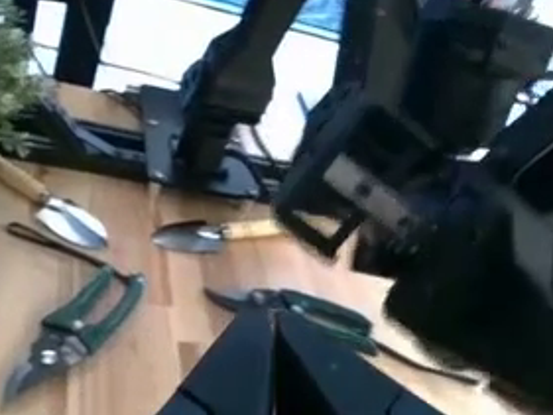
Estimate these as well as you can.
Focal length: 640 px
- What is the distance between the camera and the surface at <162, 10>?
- 3122mm
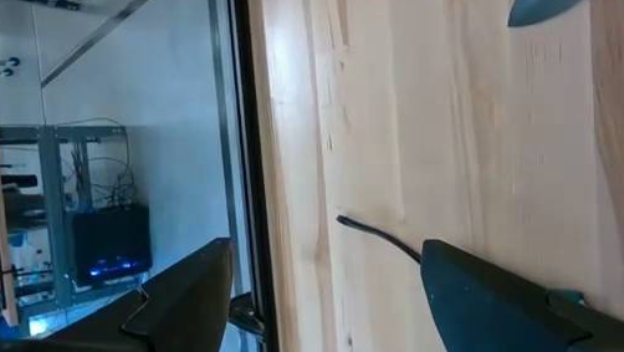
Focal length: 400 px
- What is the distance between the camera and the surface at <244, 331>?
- 477mm
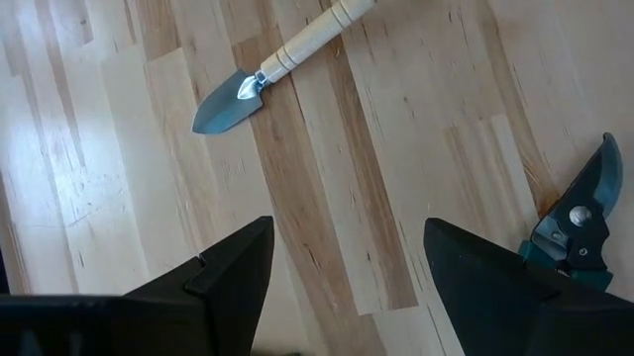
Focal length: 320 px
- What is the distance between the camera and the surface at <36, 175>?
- 328mm
